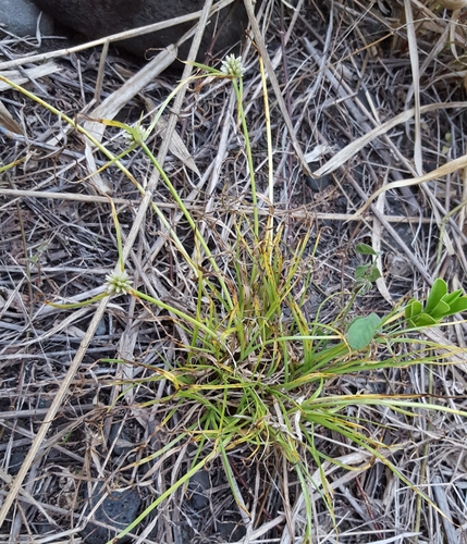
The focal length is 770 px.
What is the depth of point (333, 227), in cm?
54.9
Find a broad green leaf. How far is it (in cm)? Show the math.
Pixel: (435, 295)
Edge pixels: (427, 312), (443, 280)
Apparent size = sqrt((443 - 427)^2 + (312 - 280)^2) = 36 px
Real size: about 2.0 cm
Depth = focal length * real size / apparent size = 770 * 2.0 / 36 = 42.8 cm
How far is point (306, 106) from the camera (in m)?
0.56
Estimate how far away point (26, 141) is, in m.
0.50
